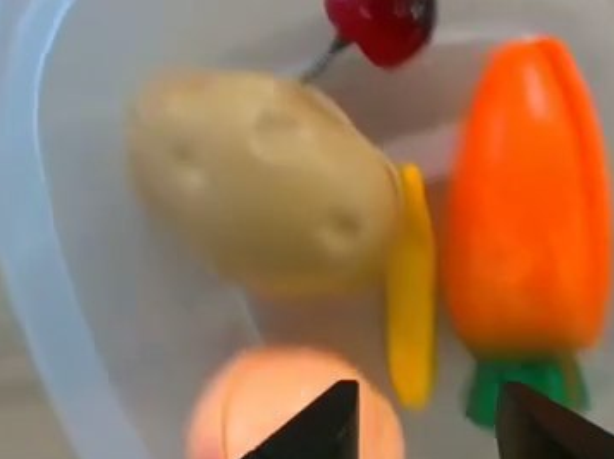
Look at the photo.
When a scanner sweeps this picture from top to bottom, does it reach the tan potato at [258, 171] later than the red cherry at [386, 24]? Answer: yes
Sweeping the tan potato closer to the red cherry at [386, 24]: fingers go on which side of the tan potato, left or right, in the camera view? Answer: left
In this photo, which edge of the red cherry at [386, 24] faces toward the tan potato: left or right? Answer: left
